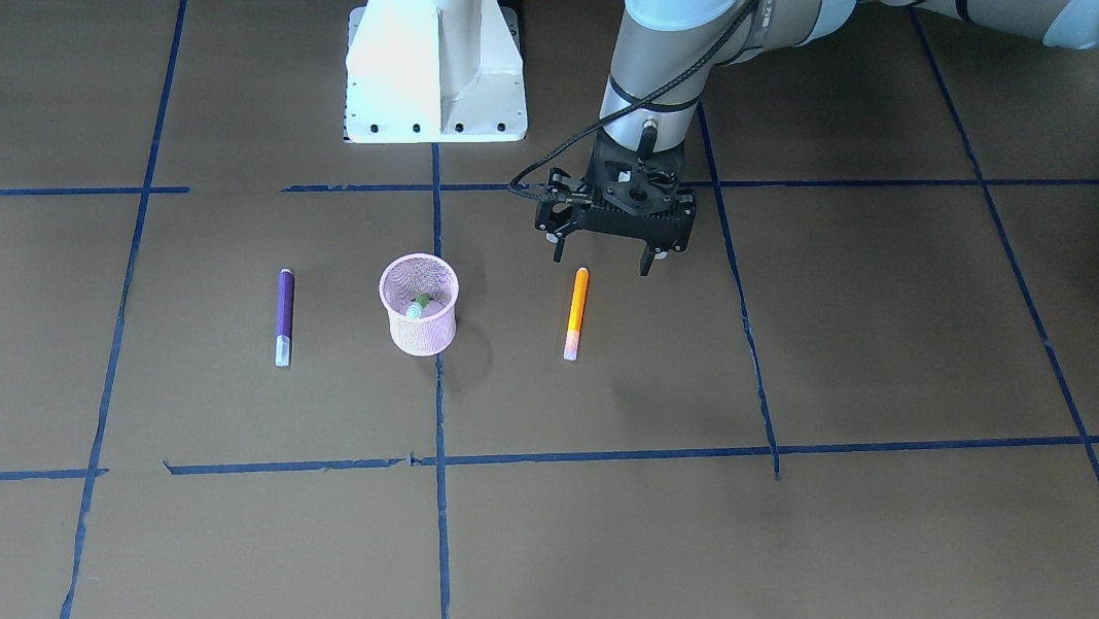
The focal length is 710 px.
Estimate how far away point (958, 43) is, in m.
1.170
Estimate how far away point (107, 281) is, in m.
0.916
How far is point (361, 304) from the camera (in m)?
0.916
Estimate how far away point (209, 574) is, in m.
0.773
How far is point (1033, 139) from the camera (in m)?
1.086
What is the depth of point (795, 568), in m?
0.806
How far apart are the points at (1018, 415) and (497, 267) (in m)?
0.681
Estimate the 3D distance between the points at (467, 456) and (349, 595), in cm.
20.2
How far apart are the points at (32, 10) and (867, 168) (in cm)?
129.4
